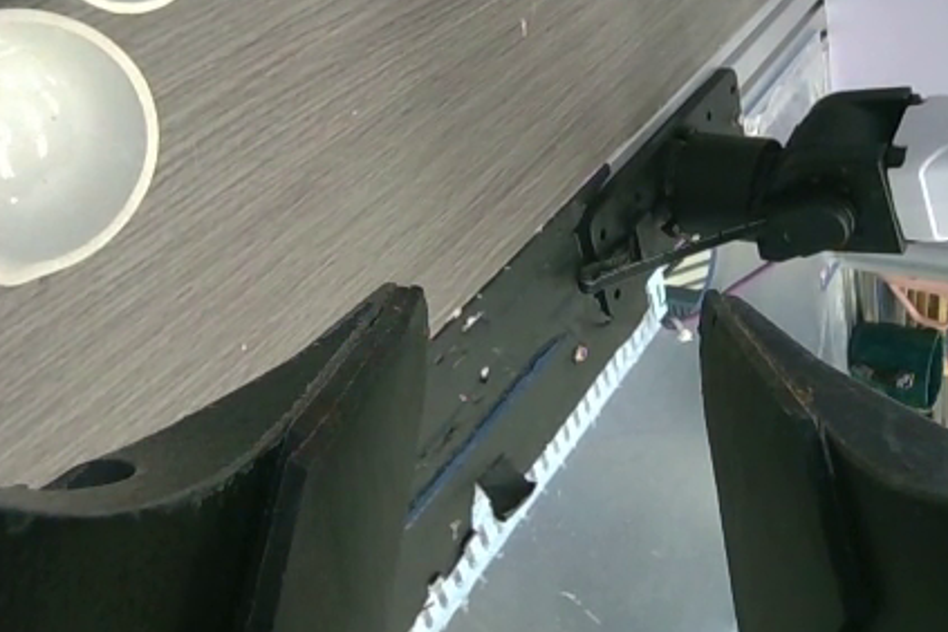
Tell me whether the small white round dish at pixel (12, 124) sits left of the fingers. Reply YES or NO. -> YES
How far forward must the end effector still travel before its fingertips draw level with the small white round dish at pixel (12, 124) in millimeters? -> about 72 mm
